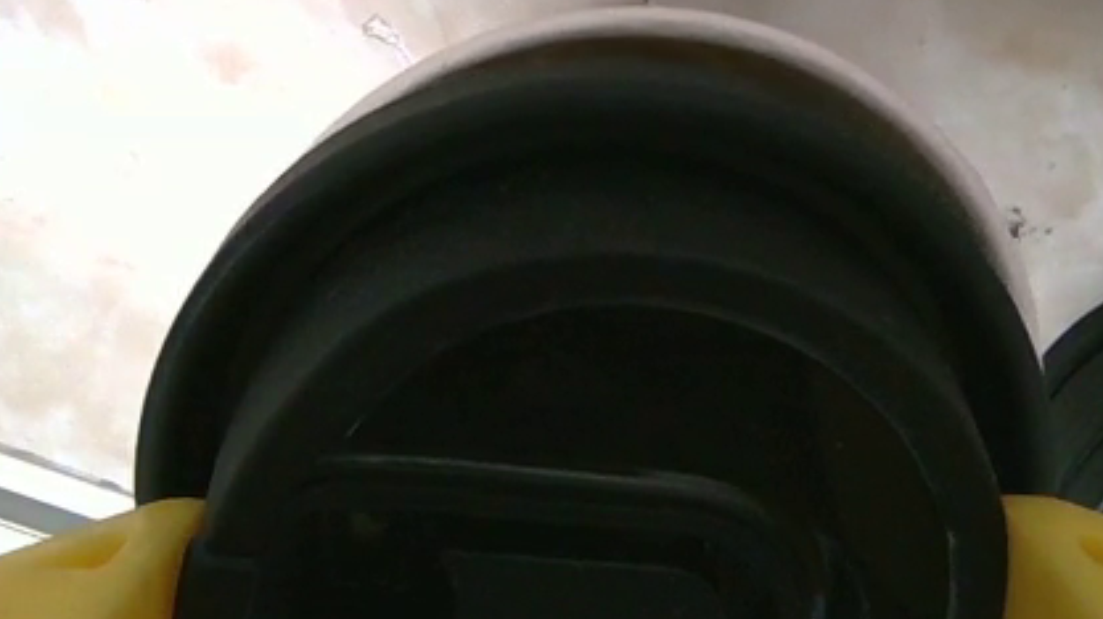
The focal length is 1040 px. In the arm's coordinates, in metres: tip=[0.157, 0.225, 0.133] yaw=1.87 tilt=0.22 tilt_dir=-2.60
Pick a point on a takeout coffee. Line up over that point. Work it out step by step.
Takeout coffee: pixel (596, 395)
Spot straight below the gripper: (602, 557)
Gap right in the image ≈ -0.001 m
Gap up in the image ≈ 0.018 m
Image right, in the arm's axes = (cos(yaw), sin(yaw)) = (cos(1.87), sin(1.87)) = (-0.295, 0.956)
Image up, in the arm's axes = (-sin(yaw), cos(yaw)) = (-0.956, -0.295)
Move = gap right * image right + gap up * image up = -0.001 * (-0.295, 0.956) + 0.018 * (-0.956, -0.295) = (-0.017, -0.006) m
Goal = tip + move = (0.157, 0.225) + (-0.017, -0.006) = (0.140, 0.219) m
Distance to move = sqrt((-0.017)^2 + (-0.006)^2) = 0.018 m
Lined up before moving (within 0.02 m)? 0.018 < 0.02, so yes
